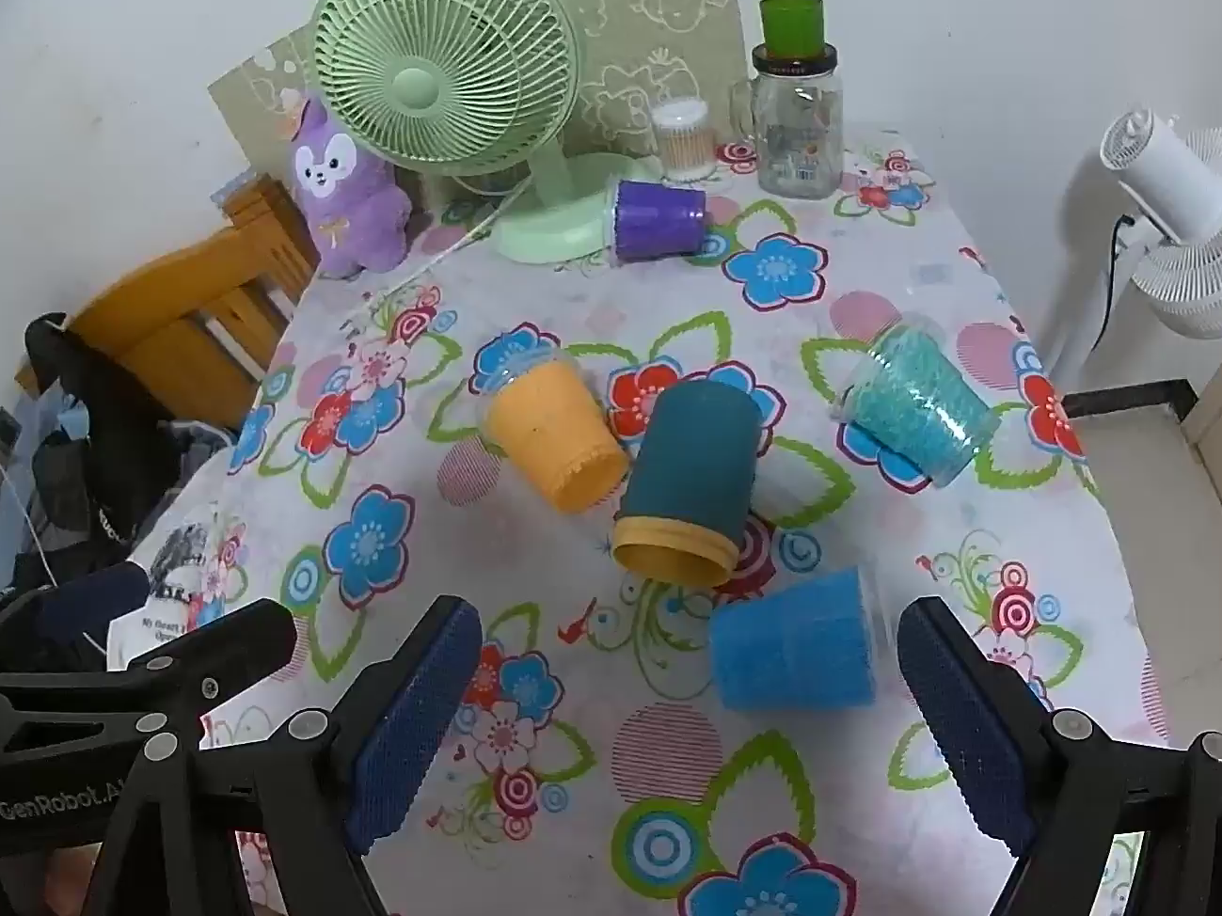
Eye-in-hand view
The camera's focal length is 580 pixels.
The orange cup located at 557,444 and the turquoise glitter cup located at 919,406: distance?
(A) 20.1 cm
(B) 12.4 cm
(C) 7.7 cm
(A) 20.1 cm
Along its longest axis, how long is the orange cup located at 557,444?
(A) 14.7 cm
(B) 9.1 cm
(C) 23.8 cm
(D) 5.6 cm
(B) 9.1 cm
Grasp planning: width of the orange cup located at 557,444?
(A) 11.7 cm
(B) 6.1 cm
(B) 6.1 cm
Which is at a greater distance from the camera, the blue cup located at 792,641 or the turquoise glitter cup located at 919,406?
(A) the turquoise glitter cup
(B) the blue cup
(A) the turquoise glitter cup
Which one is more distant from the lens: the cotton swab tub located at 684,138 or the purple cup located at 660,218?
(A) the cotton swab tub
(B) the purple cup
(A) the cotton swab tub
